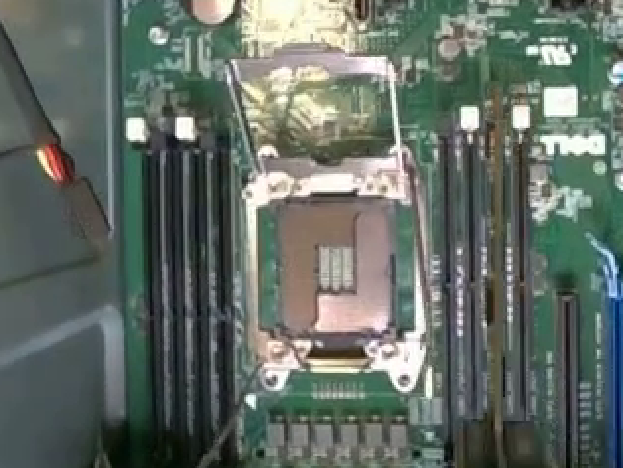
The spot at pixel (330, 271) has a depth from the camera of 13.3 in.
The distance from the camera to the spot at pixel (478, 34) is 12.4 in.
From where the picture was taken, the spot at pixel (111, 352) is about 14.0 in away.
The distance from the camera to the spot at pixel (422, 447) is 13.3 in.
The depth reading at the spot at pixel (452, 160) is 12.6 in.
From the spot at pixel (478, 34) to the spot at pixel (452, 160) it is 2.1 in.
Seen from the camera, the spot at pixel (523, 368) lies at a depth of 12.8 in.
